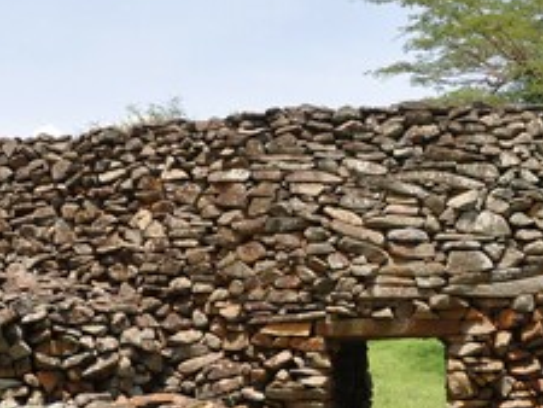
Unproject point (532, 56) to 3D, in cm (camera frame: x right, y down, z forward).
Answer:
(496, -282, 1914)

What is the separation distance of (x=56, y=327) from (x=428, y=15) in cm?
1388

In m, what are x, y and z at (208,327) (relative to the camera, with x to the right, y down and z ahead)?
(-0.52, 1.04, 8.69)

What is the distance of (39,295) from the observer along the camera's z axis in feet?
28.0

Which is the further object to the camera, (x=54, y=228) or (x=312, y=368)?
(x=54, y=228)

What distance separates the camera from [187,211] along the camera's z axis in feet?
29.3

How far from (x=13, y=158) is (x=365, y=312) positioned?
153 inches

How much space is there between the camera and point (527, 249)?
25.7 ft

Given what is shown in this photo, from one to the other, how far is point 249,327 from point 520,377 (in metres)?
2.23

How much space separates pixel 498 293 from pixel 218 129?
2839 mm

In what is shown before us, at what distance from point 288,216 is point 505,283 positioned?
6.08ft

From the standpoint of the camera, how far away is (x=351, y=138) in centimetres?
855

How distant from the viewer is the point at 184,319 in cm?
873

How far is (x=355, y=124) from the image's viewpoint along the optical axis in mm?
8560

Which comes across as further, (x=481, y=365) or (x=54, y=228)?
(x=54, y=228)

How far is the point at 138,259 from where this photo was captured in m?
9.05

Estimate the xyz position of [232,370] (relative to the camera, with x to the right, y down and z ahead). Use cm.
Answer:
(-31, 136, 839)

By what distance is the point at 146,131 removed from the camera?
9326mm

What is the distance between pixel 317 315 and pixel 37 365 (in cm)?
219

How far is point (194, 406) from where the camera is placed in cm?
792
